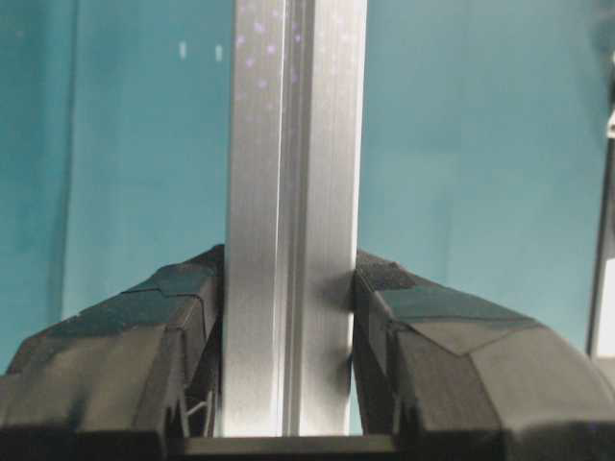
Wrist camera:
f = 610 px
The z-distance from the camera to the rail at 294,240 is 0.137 meters.
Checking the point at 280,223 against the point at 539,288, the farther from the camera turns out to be the point at 539,288.
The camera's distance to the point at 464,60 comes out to 0.549 meters.
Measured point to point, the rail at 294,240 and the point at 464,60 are 0.465 meters apart.
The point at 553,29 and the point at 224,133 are 0.313 meters apart.
